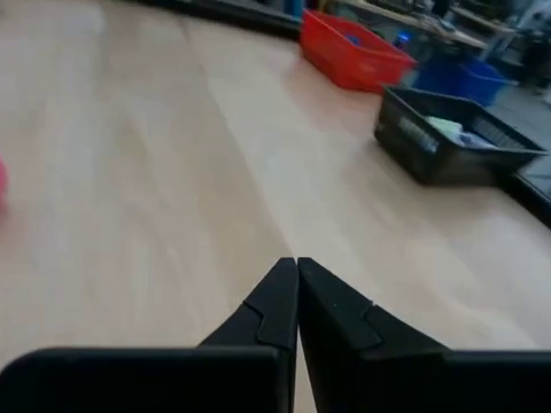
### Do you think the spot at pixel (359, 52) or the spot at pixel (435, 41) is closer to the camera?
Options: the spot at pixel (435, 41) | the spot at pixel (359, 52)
the spot at pixel (359, 52)

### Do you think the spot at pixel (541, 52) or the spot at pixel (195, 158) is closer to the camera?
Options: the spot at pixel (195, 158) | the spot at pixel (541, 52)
the spot at pixel (195, 158)

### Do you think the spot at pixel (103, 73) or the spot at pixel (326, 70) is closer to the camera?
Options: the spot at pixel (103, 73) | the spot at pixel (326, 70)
the spot at pixel (103, 73)

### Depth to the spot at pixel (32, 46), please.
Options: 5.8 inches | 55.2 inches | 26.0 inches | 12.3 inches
12.3 inches

